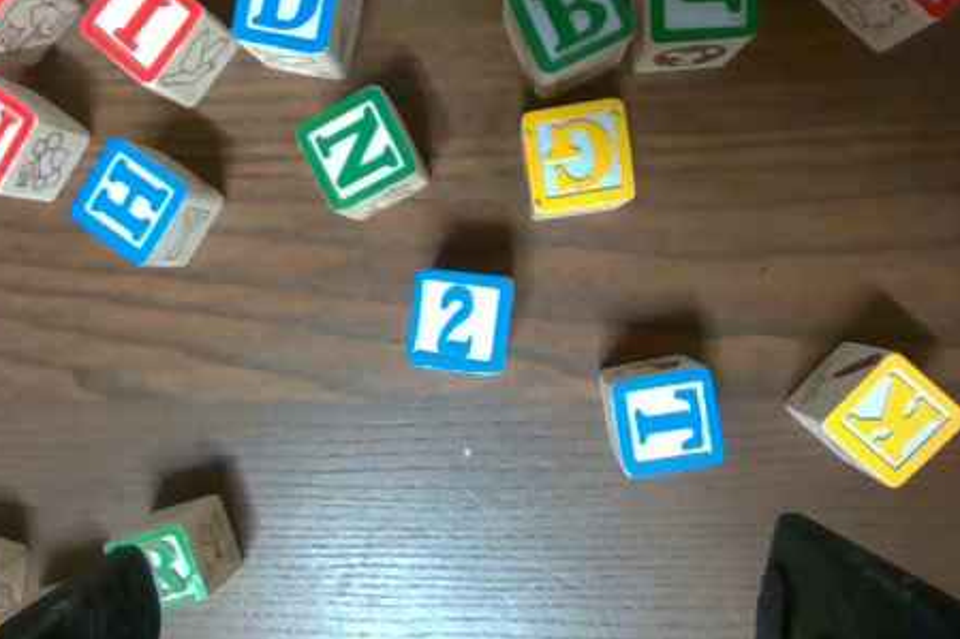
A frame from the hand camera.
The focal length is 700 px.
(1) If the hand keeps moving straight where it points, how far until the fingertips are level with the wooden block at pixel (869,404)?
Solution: 10.5 centimeters.
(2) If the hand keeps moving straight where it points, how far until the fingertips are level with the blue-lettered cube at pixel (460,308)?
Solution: 12.4 centimeters.
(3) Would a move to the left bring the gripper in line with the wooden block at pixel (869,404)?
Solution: No.
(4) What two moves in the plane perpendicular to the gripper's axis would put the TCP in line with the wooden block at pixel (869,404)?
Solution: 12.5 centimeters right and 3.0 centimeters down.
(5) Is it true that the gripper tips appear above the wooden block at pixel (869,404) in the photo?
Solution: No.
